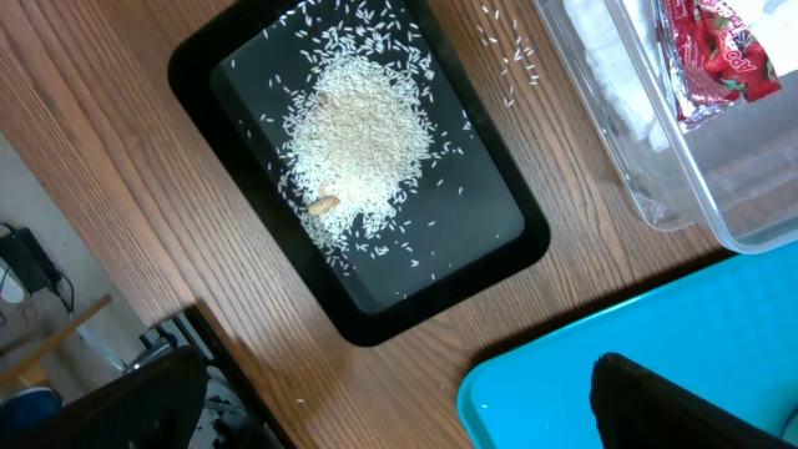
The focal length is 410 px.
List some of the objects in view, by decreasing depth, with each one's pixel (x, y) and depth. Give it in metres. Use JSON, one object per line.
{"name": "black power adapter", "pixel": [20, 250], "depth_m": 1.307}
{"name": "blue tray", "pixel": [726, 333], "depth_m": 0.352}
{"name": "brown almond", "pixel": [326, 203], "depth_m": 0.345}
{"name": "black tray", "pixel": [476, 221], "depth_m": 0.342}
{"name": "clear plastic container", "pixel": [736, 173], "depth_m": 0.316}
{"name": "red snack packet", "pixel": [712, 59], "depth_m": 0.269}
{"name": "white tissue", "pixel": [769, 21], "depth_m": 0.267}

